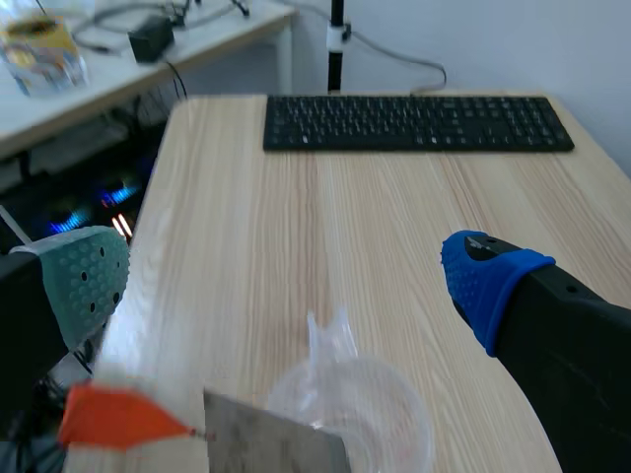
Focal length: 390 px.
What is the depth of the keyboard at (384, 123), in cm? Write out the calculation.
True size: about 41.3 cm
Edge pixels: (265, 123), (562, 124)
Size in the image = sqrt((562 - 265)^2 + (124 - 123)^2) = 297 px
Distance = focal length * true size / size in the image = 390 * 41.3 / 297 = 54.2 cm
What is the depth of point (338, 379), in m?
0.256
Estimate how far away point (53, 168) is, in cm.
85.8
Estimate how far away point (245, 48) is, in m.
0.866
